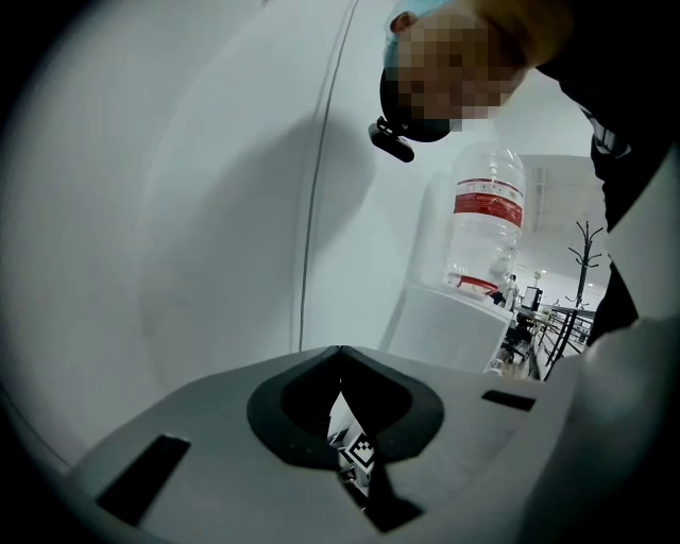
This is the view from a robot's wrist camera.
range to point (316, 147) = 24 cm.
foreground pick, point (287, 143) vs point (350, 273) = Point (287, 143).
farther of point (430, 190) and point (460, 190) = Point (430, 190).
